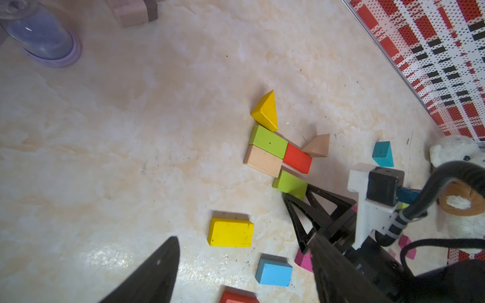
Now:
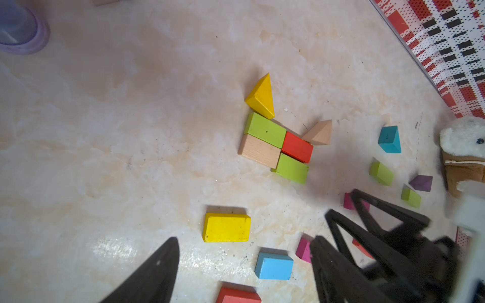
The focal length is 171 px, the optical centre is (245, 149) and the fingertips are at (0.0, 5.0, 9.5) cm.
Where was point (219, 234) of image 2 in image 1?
[224, 238]
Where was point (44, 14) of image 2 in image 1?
[78, 33]
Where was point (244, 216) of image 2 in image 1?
[247, 222]
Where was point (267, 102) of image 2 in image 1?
[271, 116]
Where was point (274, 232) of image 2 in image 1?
[275, 239]
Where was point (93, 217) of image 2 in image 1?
[108, 218]
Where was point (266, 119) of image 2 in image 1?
[269, 132]
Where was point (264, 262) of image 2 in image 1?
[265, 268]
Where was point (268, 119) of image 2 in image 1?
[271, 131]
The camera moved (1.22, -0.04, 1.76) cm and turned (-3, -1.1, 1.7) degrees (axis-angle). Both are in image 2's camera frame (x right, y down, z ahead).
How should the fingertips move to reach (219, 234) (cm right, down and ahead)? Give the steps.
Same point in image 1: (224, 238)
Lens distortion: small
Corrected for the turn = (224, 238) rotated by (3, 1.1, -1.7) degrees = (230, 227)
Disparity in x = 230 - 219 = 11 px
Pixels from centre = 230 - 245 = -15 px
Depth = (focal length · move right - pixels from centre · move ahead) / disparity = (171 · 1.22 - (-15) · 1.76) / 11 = (208.62 - (-26.4)) / 11 = 235.02 / 11 = 21.4 cm
Right of the camera ≈ -3.2 cm
Down from the camera ≈ 9.9 cm
Offset = (right, down, depth) - fingertips = (-3.2, 9.9, 21.4) - (0.0, 5.0, 9.5) = (-3.2, 4.9, 11.9) cm
If I closed now, would that point be between the fingertips? no
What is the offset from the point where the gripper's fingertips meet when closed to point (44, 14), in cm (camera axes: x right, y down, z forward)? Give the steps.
Same point in image 1: (78, 33)
Lens distortion: small
Corrected for the turn = (78, 33) rotated by (3, 1.1, -1.7) degrees = (75, 27)
Disparity in x = 75 - 44 = 31 px
Pixels from centre = 75 - 245 = -170 px
Depth = (focal length · move right - pixels from centre · move ahead) / disparity = (171 · 1.22 - (-170) · 1.76) / 31 = (208.62 - (-299.2)) / 31 = 507.82 / 31 = 16.4 cm
Right of the camera ≈ -19.4 cm
Down from the camera ≈ -12.2 cm
Offset = (right, down, depth) - fingertips = (-19.4, -12.2, 16.4) - (0.0, 5.0, 9.5) = (-19.4, -17.2, 6.9) cm
If I closed now, would that point be between the fingertips? no
